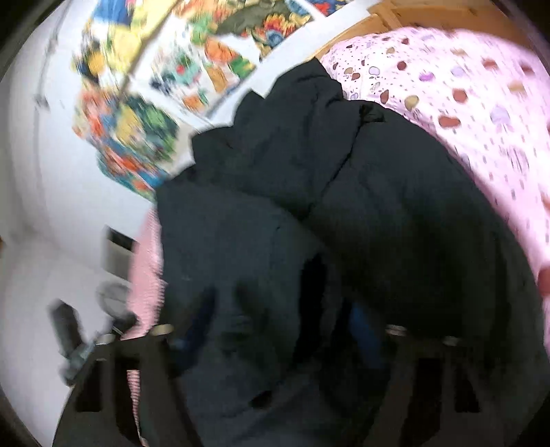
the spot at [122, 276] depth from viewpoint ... 67.6 inches
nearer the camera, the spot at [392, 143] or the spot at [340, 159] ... The spot at [392, 143]
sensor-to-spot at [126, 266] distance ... 55.9 inches
